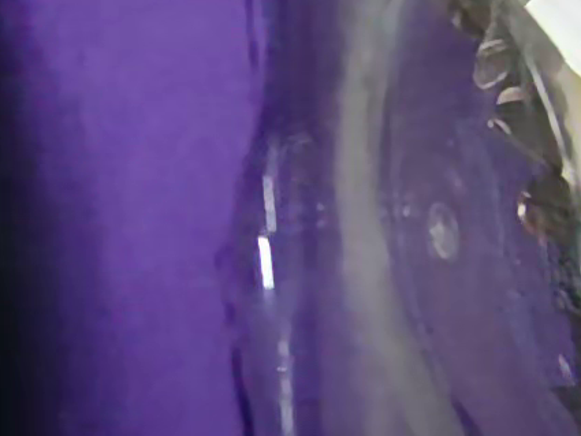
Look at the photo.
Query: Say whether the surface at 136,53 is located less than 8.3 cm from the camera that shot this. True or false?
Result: True
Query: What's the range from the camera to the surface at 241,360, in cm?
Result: 5.2
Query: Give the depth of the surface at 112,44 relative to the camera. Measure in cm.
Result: 6.1
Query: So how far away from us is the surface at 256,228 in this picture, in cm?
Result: 5.3
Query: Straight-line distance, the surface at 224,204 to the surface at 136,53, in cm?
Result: 1.6
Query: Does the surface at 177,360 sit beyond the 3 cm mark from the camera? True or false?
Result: True
